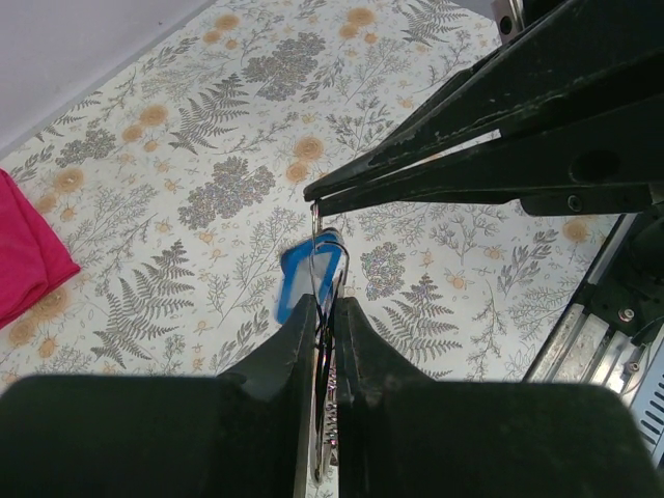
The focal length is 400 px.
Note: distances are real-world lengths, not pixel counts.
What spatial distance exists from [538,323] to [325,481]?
27.6cm

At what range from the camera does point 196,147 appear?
0.553 meters

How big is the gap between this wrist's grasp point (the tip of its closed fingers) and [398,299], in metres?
0.314

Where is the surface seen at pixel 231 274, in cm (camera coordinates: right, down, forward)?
(-12.0, 2.3, 47.2)

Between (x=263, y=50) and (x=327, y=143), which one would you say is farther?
(x=263, y=50)

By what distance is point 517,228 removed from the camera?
48.3 centimetres

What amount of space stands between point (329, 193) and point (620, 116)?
0.248ft

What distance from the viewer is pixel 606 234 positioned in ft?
1.558

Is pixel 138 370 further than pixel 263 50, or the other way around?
pixel 263 50

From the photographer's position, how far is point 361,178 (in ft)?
0.395

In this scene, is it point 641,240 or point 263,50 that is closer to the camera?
point 641,240

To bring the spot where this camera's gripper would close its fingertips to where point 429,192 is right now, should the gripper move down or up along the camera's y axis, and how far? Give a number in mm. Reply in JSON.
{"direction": "up", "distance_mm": 36}

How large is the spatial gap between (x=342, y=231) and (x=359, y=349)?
40.0 centimetres

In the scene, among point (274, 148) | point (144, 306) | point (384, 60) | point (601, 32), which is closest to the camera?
point (601, 32)

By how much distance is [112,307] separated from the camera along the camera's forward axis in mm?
460

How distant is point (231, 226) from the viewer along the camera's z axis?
0.498 meters

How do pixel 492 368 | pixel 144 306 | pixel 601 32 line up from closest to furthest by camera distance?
pixel 601 32
pixel 492 368
pixel 144 306

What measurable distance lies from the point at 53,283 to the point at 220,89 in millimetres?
347

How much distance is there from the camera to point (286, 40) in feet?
2.089

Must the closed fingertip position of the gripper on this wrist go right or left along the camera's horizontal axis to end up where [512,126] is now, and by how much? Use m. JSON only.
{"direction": "right", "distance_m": 0.048}

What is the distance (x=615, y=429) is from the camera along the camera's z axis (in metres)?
0.032

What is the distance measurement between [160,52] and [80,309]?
425 mm

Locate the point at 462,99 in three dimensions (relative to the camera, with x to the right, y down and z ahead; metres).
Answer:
(0.032, -0.039, 0.101)

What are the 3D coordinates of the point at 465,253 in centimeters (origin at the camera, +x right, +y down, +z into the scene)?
(15.3, -0.1, 47.2)

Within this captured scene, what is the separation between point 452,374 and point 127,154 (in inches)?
19.87

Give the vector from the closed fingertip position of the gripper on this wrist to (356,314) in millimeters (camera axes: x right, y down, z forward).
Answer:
(10, -1, -29)

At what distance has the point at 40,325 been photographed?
454mm
